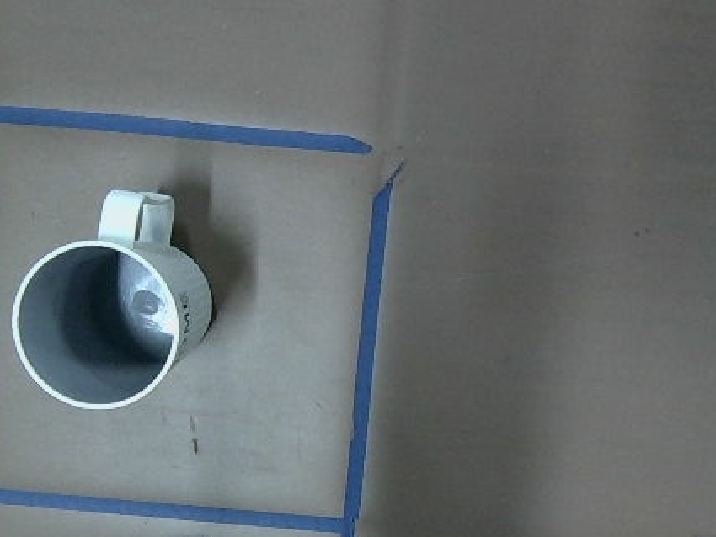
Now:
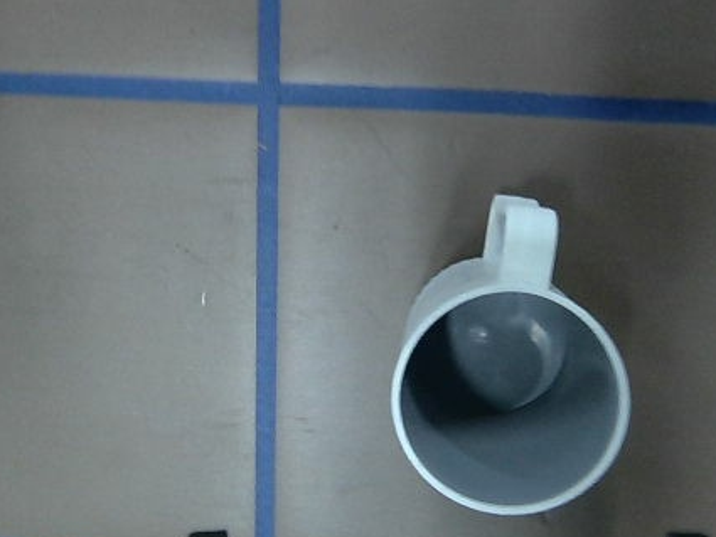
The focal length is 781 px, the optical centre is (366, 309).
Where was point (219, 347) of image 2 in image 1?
out of view
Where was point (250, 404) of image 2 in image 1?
out of view
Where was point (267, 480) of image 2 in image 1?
out of view
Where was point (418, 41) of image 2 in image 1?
[95, 79]
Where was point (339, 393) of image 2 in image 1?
hidden
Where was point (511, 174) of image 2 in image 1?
[167, 179]
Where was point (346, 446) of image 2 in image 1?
[43, 390]
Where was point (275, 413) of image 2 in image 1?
out of view
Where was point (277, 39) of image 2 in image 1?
out of view
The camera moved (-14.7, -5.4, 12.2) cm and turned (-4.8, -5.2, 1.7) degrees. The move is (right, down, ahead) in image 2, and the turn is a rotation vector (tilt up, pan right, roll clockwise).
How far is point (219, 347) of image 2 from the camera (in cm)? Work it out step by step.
In image 1: out of view, so can't triangulate
Depth ≈ 38.2 cm
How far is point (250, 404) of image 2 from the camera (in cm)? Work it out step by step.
In image 1: out of view, so can't triangulate
Depth ≈ 38.7 cm
